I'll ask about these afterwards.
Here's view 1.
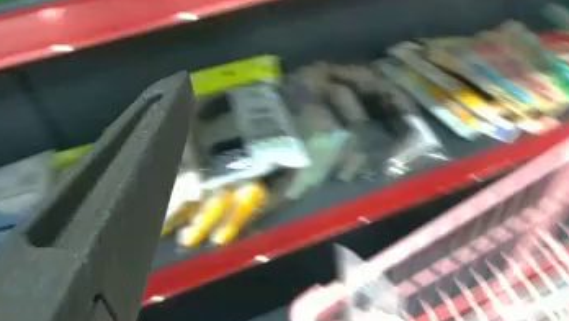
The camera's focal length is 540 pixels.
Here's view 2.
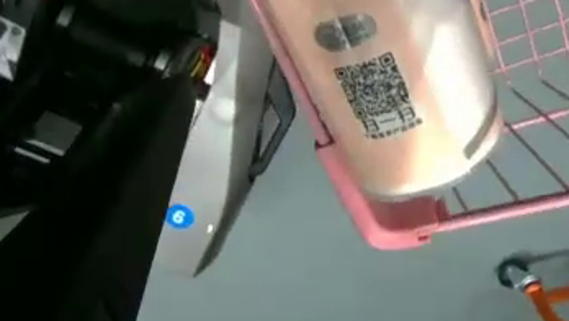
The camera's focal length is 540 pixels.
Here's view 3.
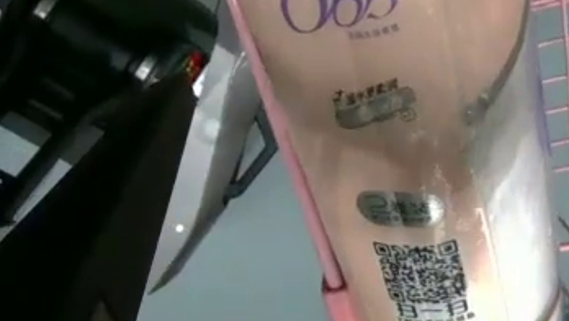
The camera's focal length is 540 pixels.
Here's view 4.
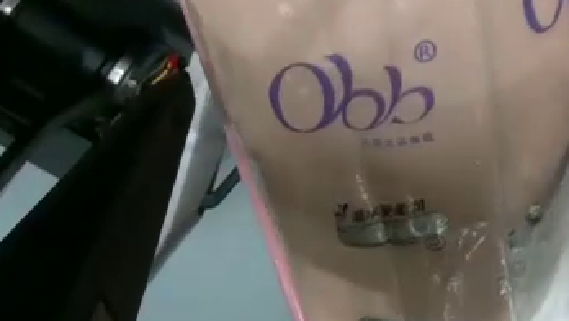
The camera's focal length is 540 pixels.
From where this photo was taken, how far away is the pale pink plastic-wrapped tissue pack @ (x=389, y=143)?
9.4 cm
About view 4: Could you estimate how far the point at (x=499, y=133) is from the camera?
9.4 cm
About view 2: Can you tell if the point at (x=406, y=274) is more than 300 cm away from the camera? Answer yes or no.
no
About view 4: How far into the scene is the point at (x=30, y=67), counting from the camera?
65.8 cm
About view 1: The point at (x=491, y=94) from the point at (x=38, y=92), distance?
70.2 cm
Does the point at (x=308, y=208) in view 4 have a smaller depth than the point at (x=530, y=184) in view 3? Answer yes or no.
yes
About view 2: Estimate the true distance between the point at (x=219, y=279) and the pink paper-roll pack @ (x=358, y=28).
99.6 cm
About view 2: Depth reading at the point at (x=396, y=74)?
21.5 cm
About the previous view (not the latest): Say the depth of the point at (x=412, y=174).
14.8 cm
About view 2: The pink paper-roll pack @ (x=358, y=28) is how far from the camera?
20.7 cm
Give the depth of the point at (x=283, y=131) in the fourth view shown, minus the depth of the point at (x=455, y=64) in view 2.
-12.1 cm
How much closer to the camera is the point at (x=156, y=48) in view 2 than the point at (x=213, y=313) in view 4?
27.9 cm
